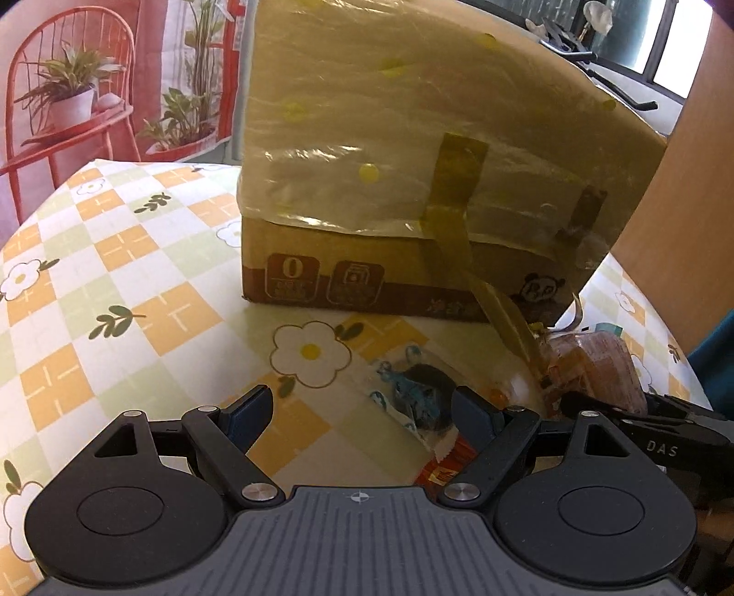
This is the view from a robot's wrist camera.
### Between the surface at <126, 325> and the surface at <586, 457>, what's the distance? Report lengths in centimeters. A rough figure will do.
27 centimeters.

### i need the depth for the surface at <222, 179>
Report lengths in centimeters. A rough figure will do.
37 centimeters.

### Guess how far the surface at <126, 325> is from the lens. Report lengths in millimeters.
208 millimeters.

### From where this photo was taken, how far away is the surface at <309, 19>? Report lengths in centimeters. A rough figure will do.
11 centimeters.

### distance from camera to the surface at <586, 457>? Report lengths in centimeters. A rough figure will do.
6 centimeters.

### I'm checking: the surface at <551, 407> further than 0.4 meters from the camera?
No.

